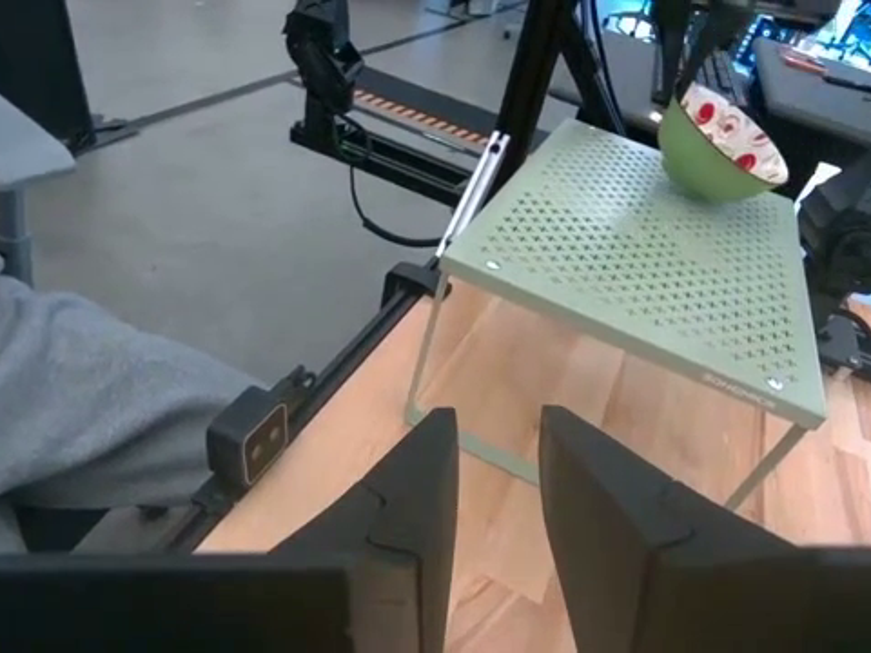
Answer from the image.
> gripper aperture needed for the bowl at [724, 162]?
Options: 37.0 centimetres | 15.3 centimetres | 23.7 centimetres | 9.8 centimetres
9.8 centimetres
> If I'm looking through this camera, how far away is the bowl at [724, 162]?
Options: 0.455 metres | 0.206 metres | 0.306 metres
0.455 metres
